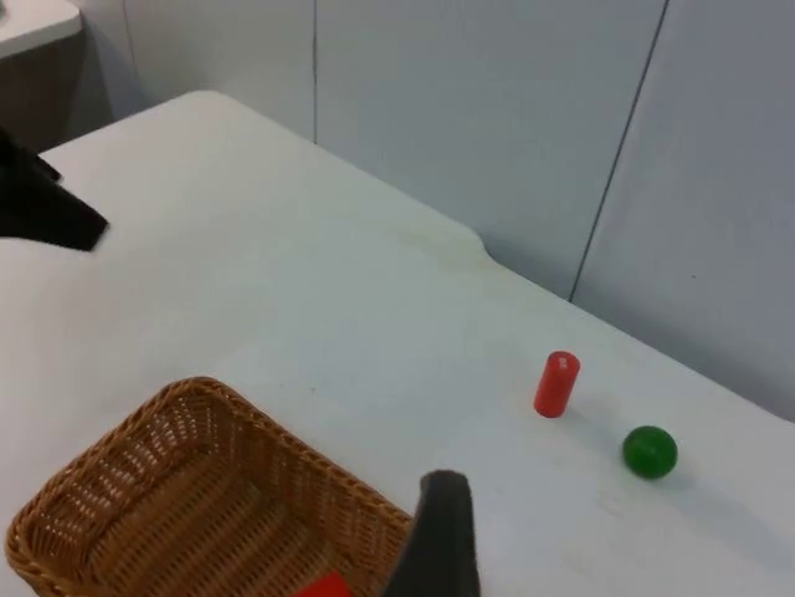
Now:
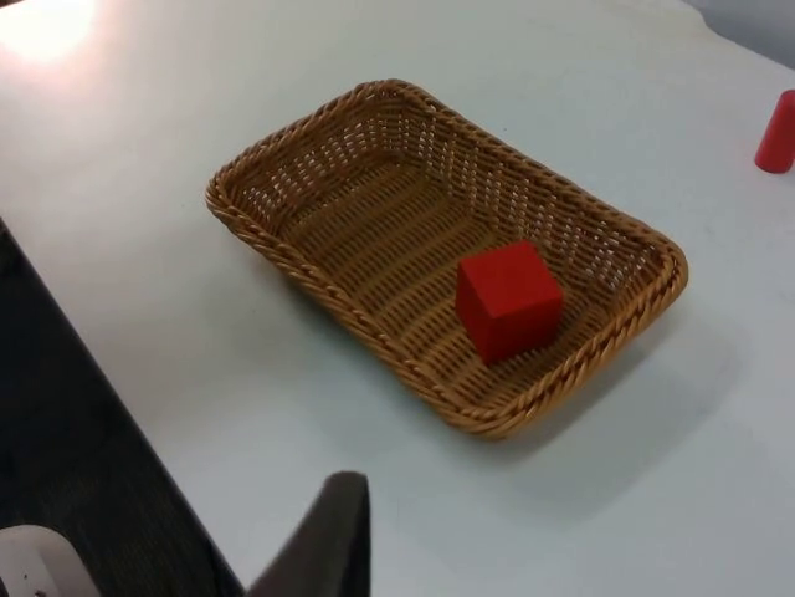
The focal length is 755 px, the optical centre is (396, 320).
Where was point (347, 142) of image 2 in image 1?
[155, 443]
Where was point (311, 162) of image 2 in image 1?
[118, 474]
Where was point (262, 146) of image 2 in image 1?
[67, 472]
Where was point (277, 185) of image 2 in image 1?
[83, 508]
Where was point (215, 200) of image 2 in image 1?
[16, 556]
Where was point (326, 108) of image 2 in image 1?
[130, 421]
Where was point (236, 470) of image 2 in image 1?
out of view
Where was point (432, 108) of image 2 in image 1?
[240, 408]
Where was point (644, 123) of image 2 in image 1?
[438, 372]
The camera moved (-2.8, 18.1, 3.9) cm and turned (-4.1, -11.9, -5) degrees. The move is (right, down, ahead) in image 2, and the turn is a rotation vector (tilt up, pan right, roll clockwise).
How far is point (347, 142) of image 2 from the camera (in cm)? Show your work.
Match in image 1: (155, 443)
Lens distortion: small
Without the rotation = (155, 443) rotated by (4.1, 11.9, 5) degrees = (313, 370)
Parallax in y = 370 − 142 = 228 px
Pixels from centre = 370 − 320 = 50 px
Depth = (focal length × move down − pixels from centre × move ahead) / parallax = (755 × 18.1 − 50 × 3.9) / 228 = (13665.5 − 195) / 228 = 13470.5 / 228 = 59.1 cm
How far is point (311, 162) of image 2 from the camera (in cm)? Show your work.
Match in image 1: (118, 474)
Lens distortion: small
Without the rotation = (118, 474) rotated by (4.1, 11.9, 5) degrees = (278, 395)
Parallax in y = 395 − 162 = 233 px
Pixels from centre = 395 − 320 = 75 px
Depth = (focal length × move down − pixels from centre × move ahead) / parallax = (755 × 18.1 − 75 × 3.9) / 233 = (13665.5 − 292.5) / 233 = 13373 / 233 = 57.4 cm
